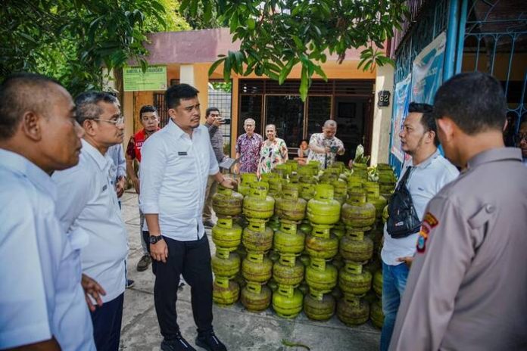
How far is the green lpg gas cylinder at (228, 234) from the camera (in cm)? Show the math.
Opposite edges: (229, 217), (229, 250)
Actual size ≈ 32.1 cm
Size in the image = 250 - 217 = 33 px
Focal length ≈ 350 px
Distance = focal length × actual size / size in the image = 350 × 32.1 / 33 = 340.5 cm
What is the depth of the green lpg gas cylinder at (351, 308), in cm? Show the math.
Opposite edges: (336, 310), (369, 310)
Actual size ≈ 31.0 cm
Size in the image = 369 - 336 = 33 px
Distance = focal length × actual size / size in the image = 350 × 31.0 / 33 = 328.8 cm
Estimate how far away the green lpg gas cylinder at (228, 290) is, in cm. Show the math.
Opposite edges: (226, 277), (226, 305)
Actual size ≈ 28.5 cm
Size in the image = 305 - 277 = 28 px
Distance = focal length × actual size / size in the image = 350 × 28.5 / 28 = 356.2 cm
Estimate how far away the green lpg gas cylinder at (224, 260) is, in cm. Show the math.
Opposite edges: (226, 248), (226, 277)
Actual size ≈ 28.6 cm
Size in the image = 277 - 248 = 29 px
Distance = focal length × actual size / size in the image = 350 × 28.6 / 29 = 345.2 cm
